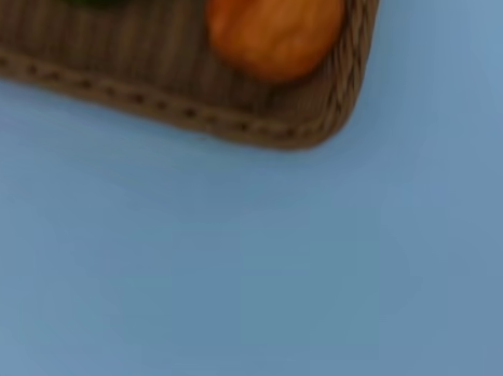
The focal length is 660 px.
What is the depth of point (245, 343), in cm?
38.2
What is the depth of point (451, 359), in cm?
40.2
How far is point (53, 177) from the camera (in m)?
0.374
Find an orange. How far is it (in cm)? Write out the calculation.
Location: (277, 40)
Edge pixels: (211, 42), (335, 42)
Apparent size = 335 - 211 = 124 px
True size: about 6.5 cm
Depth = focal length * true size / apparent size = 660 * 6.5 / 124 = 34.6 cm
